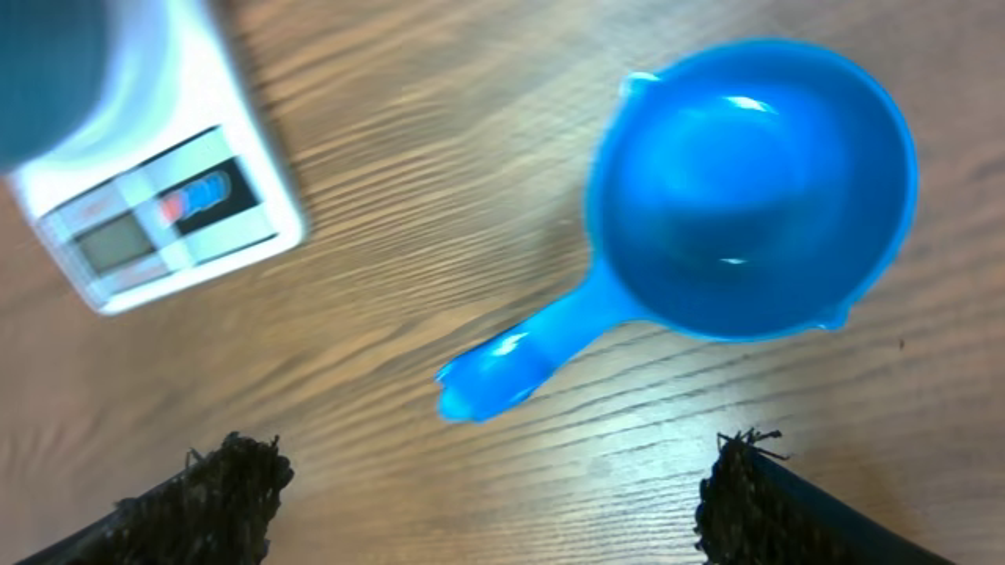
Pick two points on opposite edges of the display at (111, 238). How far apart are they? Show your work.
Actual span ≈ 2.2 cm
Opposite edges: (105, 224), (123, 264)
Span in the image = √((123 − 105)² + (264 − 224)²) = 44 px
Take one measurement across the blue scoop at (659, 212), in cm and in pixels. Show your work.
Actual span ≈ 8.0 cm
Opposite edges: (625, 81), (691, 335)
Span in the image = √((691 − 625)² + (335 − 81)²) = 262 px
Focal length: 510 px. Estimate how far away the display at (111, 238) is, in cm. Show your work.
Depth = focal length × actual span ÷ span in the image = 510 × 2.2 ÷ 44 = 25.5 cm
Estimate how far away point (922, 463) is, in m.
0.199
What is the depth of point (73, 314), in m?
0.321
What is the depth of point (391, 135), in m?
0.227
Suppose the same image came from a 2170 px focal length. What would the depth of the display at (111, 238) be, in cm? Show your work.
Depth = focal length × actual span ÷ span in the image = 2170 × 2.2 ÷ 44 = 108.5 cm
